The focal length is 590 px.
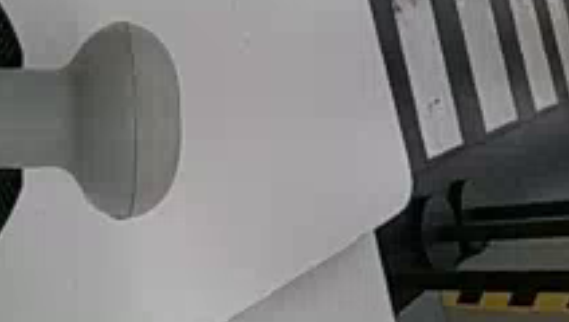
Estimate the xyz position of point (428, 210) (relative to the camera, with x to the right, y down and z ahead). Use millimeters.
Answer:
(539, 185, 2353)

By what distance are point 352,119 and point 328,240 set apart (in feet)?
0.407

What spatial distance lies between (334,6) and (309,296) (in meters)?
0.273

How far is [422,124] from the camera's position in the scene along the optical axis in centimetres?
251.8

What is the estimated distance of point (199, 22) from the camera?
414 millimetres

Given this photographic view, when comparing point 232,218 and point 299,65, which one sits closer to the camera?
point 232,218

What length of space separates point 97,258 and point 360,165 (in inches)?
12.07

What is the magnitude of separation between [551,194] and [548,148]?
0.972 ft

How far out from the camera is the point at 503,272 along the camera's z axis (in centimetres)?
147.5

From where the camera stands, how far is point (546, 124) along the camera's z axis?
12.950ft

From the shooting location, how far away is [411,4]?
2606 mm

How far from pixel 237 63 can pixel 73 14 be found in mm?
145

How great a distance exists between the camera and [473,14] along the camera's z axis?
3221 millimetres

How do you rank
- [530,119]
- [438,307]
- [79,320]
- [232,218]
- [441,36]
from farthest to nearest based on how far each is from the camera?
[530,119], [441,36], [438,307], [232,218], [79,320]

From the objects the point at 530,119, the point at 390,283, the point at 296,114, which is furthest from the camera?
the point at 530,119

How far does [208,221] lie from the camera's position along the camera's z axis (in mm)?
396

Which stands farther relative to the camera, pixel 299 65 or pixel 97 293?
pixel 299 65

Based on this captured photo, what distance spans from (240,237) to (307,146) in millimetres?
118

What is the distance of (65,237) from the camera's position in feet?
1.007

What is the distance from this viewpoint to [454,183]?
8.765ft

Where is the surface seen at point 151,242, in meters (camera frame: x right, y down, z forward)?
(-0.082, 0.050, 0.355)

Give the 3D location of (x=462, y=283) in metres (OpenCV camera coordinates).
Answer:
(0.426, 0.294, 1.519)
